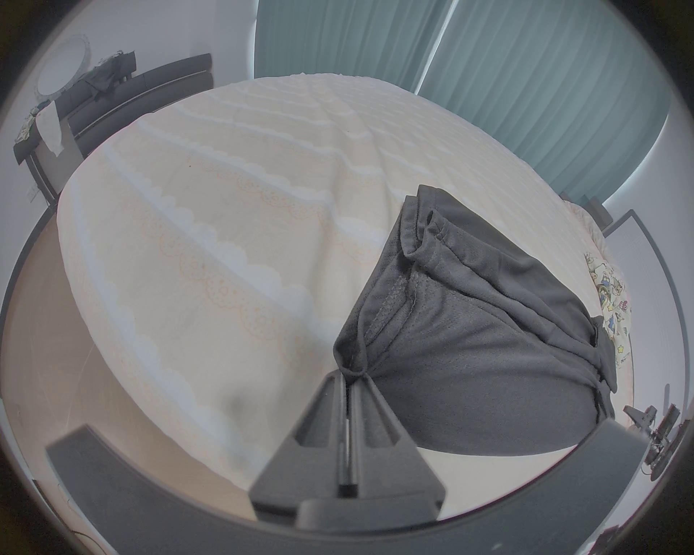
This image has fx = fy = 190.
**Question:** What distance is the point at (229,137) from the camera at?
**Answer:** 17 cm

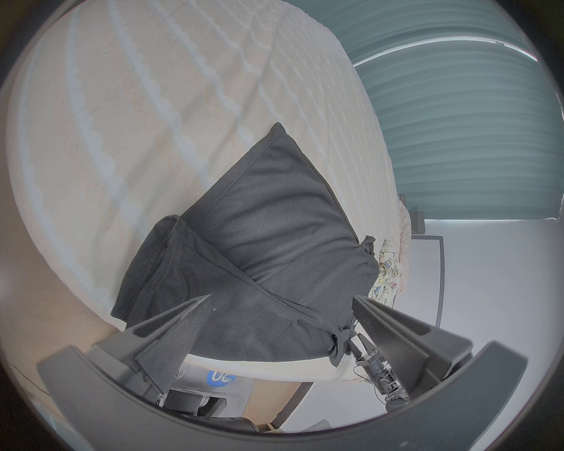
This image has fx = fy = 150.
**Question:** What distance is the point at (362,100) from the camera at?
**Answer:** 61 cm

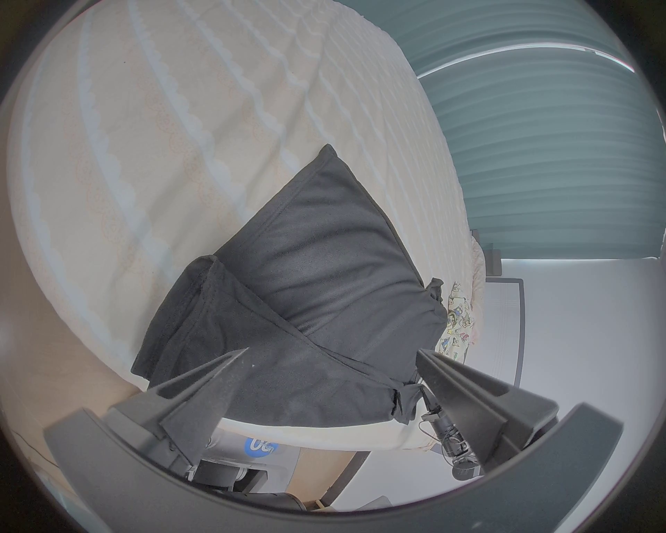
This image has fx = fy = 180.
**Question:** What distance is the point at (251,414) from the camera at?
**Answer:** 13 cm

